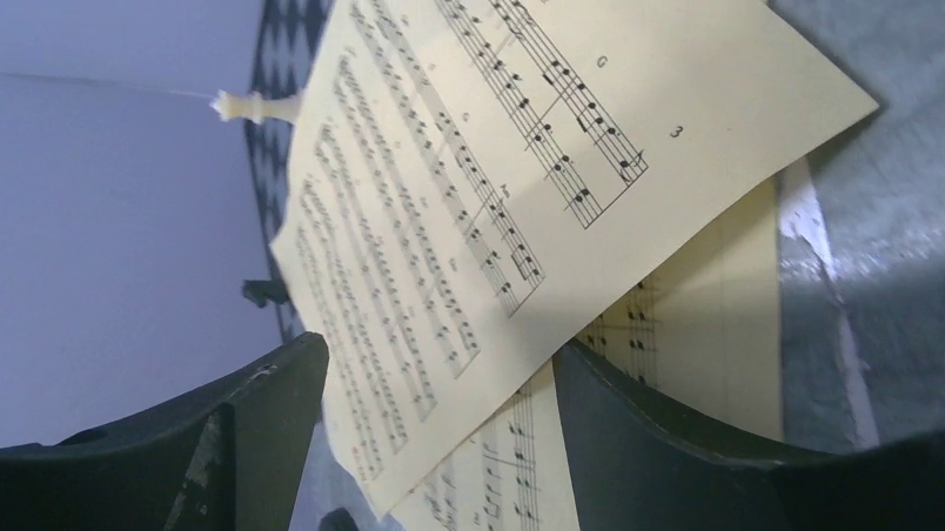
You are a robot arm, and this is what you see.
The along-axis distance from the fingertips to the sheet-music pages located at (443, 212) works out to 0.06 m.
